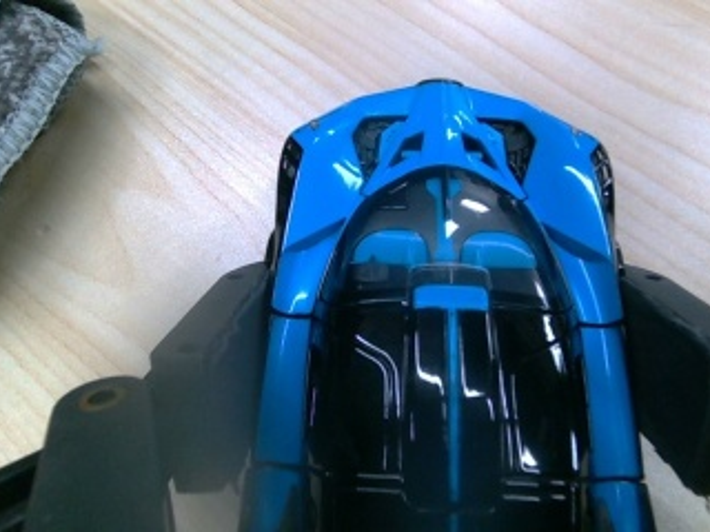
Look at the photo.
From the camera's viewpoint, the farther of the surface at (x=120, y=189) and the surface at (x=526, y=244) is the surface at (x=120, y=189).
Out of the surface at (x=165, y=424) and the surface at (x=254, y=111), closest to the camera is the surface at (x=165, y=424).
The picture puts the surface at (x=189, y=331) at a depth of 69 mm.
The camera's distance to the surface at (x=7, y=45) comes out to 107 mm.
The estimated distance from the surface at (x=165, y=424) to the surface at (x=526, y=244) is 59 mm.
